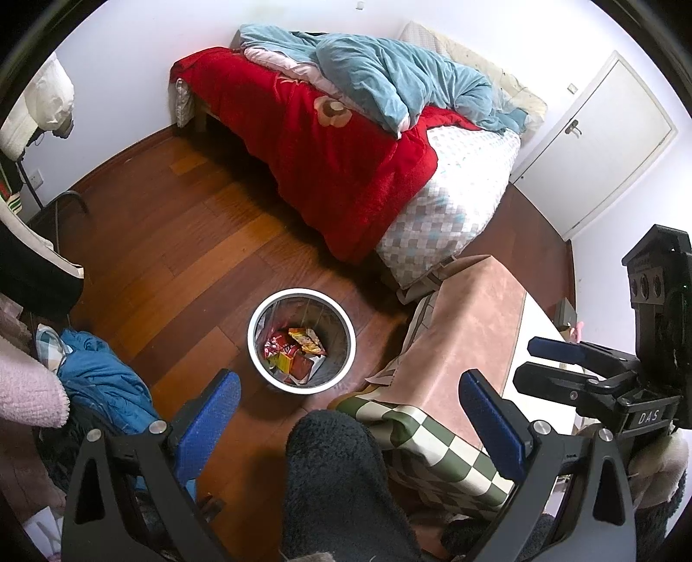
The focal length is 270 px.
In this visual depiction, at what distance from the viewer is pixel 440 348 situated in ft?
1.646

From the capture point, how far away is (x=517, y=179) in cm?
208.2

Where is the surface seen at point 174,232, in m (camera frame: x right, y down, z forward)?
(-0.675, -0.232, 0.849)

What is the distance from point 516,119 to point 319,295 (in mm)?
2252

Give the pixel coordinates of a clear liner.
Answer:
(302, 346)

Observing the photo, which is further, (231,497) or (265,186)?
(265,186)

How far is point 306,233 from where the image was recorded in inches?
40.83

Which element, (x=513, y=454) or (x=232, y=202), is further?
(x=232, y=202)

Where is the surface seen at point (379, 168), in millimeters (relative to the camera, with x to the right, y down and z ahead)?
(85, -338, 661)

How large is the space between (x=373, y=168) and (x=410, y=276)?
1.131ft

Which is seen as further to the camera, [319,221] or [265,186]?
[265,186]

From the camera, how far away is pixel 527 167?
191.9cm

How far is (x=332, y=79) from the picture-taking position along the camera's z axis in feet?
2.065

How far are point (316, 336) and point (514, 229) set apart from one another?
5.899ft

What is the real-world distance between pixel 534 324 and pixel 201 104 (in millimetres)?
1752

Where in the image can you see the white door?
[597,143]

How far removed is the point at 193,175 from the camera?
99.0 cm

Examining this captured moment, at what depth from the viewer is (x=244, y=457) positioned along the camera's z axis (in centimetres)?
61.8

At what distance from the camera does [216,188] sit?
39.37 inches

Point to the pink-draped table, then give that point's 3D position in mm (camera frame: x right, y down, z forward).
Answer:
[467, 329], at (254, 78, 520)
